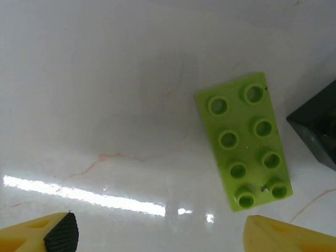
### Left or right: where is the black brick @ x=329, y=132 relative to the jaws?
right

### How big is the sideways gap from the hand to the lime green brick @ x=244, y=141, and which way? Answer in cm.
3.9 centimeters right

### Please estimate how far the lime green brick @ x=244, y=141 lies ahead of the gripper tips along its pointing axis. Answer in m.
0.031 meters

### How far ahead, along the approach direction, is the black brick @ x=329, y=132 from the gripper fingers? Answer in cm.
2.0 centimeters

